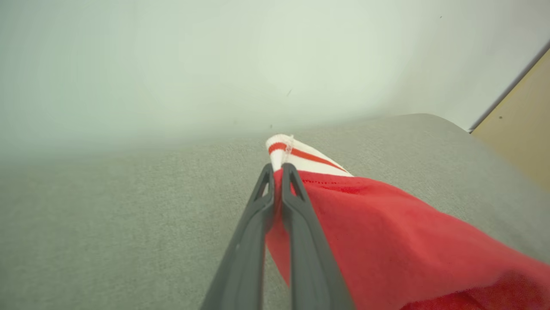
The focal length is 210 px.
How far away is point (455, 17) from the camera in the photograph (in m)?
0.50

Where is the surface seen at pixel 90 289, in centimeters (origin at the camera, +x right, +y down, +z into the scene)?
(-12.8, 9.9, 13.9)

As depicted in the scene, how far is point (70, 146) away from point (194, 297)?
341 mm

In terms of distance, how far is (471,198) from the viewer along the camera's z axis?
11.28 inches

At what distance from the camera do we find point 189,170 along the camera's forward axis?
9.50 inches

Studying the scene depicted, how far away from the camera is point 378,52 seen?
477 mm

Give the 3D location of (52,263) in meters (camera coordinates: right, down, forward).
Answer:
(-0.165, 0.086, 0.146)

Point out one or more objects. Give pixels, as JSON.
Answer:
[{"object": "garment", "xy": [386, 241]}]

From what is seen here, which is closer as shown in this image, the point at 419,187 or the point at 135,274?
the point at 135,274

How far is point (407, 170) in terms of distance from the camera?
308 millimetres

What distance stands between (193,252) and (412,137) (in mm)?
414

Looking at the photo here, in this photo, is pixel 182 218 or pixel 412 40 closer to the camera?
pixel 182 218

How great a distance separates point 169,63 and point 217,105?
0.351ft

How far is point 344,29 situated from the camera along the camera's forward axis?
1.321 feet

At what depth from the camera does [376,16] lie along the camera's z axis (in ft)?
1.35

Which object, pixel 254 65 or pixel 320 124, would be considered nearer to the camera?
pixel 254 65

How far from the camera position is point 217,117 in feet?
1.35

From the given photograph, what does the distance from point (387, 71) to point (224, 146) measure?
0.47 m
